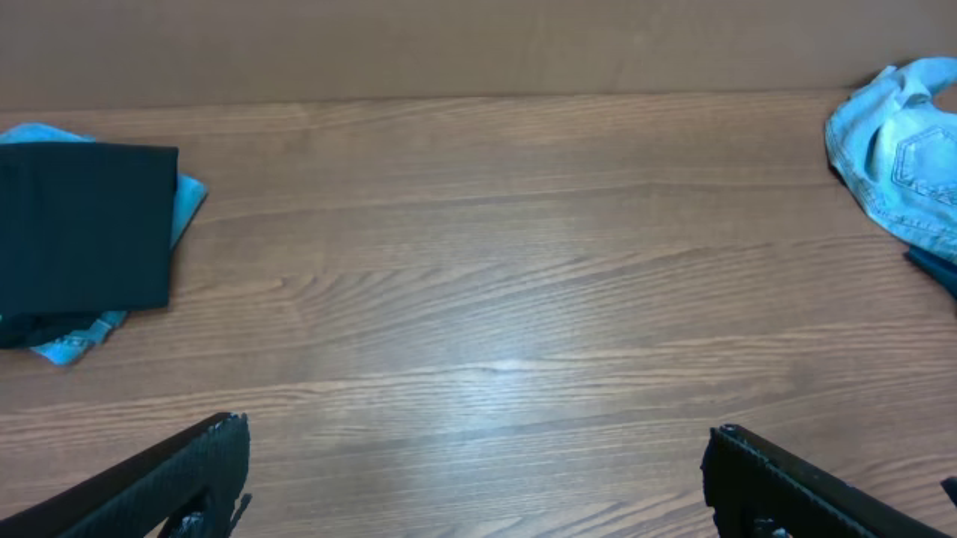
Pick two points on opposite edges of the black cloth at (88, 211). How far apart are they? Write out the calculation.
Real span ≈ 19.0 cm
Opposite edges: (88, 144), (88, 325)
Apparent span = 325 - 144 = 181 px
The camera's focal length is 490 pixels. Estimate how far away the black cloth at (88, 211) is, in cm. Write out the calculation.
Distance = focal length × real span / apparent span = 490 × 19.0 / 181 = 51.4 cm
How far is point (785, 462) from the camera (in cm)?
7.4
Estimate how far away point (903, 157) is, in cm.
70.2
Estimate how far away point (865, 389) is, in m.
0.595
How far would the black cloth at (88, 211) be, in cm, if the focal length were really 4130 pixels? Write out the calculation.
Distance = focal length × real span / apparent span = 4130 × 19.0 / 181 = 433.5 cm
